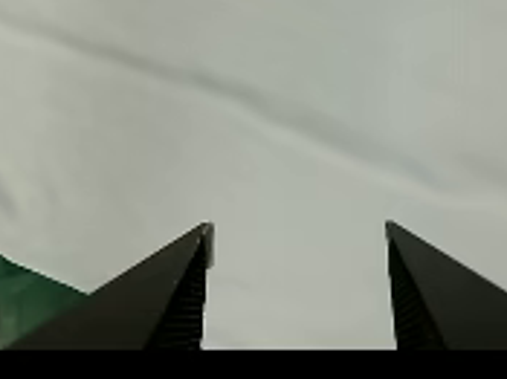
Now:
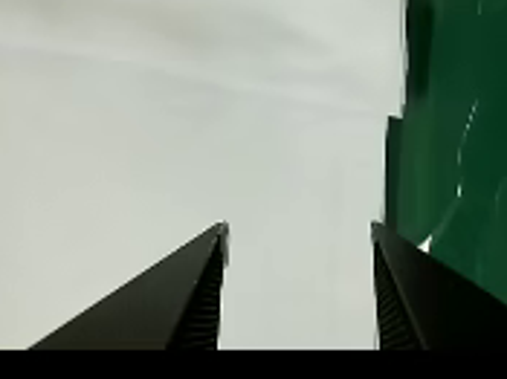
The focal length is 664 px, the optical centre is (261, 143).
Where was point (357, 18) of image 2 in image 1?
out of view
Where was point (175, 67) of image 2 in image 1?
[436, 88]
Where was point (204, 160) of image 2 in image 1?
[443, 190]
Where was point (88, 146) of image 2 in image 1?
[320, 149]
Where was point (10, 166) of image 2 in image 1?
[233, 153]
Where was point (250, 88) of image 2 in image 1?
out of view
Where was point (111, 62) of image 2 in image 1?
[368, 70]
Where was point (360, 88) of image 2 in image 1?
out of view
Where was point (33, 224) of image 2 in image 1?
[241, 214]
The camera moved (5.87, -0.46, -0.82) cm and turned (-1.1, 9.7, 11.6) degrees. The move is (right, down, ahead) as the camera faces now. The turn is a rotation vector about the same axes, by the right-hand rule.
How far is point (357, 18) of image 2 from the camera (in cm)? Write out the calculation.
In image 1: out of view, so can't triangulate
Depth ≈ 27.1 cm
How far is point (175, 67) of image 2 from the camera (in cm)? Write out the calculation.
In image 1: (436, 88)
Lens distortion: small
With the camera's turn undone = (436, 88) rotated by (1.1, -9.7, -11.6) degrees = (305, 55)
Disparity in x = 305 − 175 = 130 px
Pixels from centre = 305 − 261 = 44 px
Depth = (focal length × move right − pixels from centre × move ahead) ÷ disparity = (664 × 5.87 − 44 × (-0.82)) ÷ 130 = (3897.68 − (-36.08)) ÷ 130 = 3933.76 ÷ 130 = 30.3 cm
